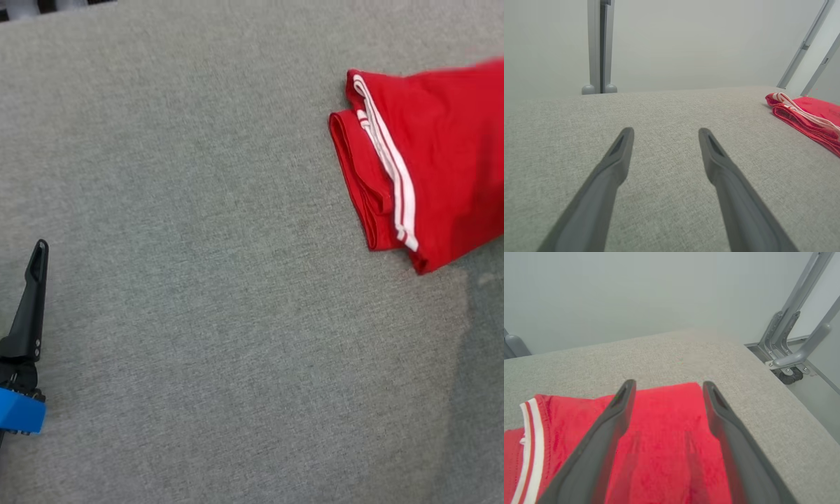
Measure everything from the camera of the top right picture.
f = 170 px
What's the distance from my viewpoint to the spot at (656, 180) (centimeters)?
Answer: 14.9 centimeters from the camera.
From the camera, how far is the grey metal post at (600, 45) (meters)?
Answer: The grey metal post at (600, 45) sits about 0.500 meters away.
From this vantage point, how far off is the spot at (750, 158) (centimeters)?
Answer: Its depth is about 19.6 centimeters.
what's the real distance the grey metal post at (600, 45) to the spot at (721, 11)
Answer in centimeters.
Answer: It's about 43.7 centimeters.
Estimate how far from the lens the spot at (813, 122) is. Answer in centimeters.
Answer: 28.6 centimeters, roughly.
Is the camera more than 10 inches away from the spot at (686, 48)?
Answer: yes
